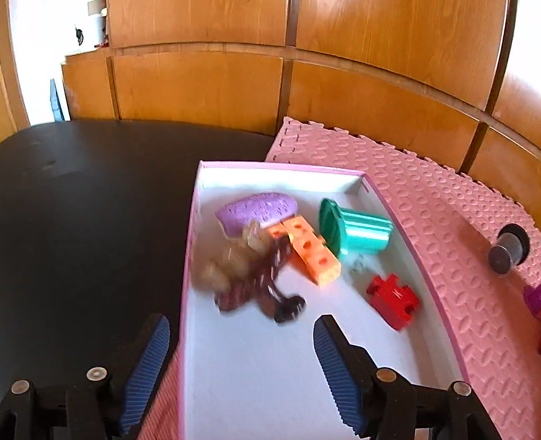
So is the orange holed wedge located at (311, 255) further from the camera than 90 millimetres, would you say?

yep

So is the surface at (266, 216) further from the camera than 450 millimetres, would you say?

nope

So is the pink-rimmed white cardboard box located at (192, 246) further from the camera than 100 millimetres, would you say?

yep

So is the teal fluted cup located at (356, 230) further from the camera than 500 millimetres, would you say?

nope

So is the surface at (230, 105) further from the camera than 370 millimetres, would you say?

yep

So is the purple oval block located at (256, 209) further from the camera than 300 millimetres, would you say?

nope

